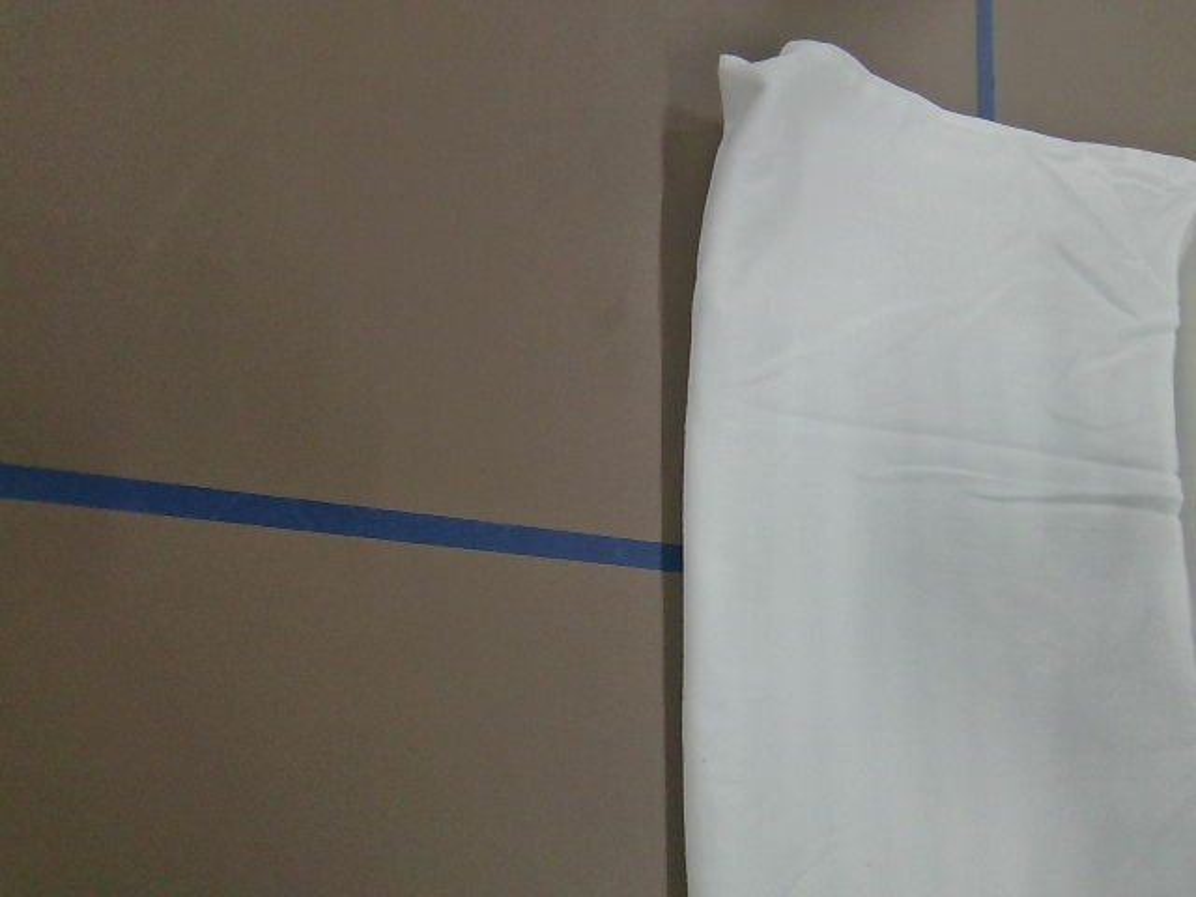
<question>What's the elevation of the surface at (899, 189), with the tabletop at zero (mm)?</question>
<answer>Approximately 0 mm</answer>
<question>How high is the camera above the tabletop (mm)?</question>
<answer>Approximately 289 mm</answer>
